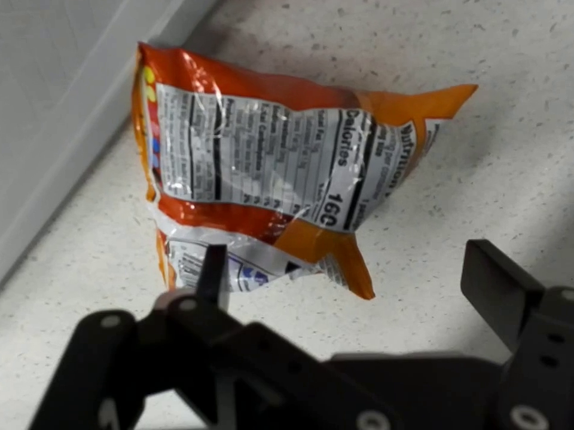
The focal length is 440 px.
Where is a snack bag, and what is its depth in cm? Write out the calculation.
Position in the image: (277, 153)
Edge pixels: (281, 276), (305, 80)
Apparent span = √((305 - 281)² + (276 - 80)²) = 197 px
Actual span ≈ 7.1 cm
Depth = focal length · actual span / apparent span = 440 · 7.1 / 197 = 15.9 cm
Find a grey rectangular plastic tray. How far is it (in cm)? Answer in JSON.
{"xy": [3, 72], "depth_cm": 15.8}
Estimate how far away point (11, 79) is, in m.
0.16
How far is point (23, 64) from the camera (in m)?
0.16
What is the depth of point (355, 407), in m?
0.07
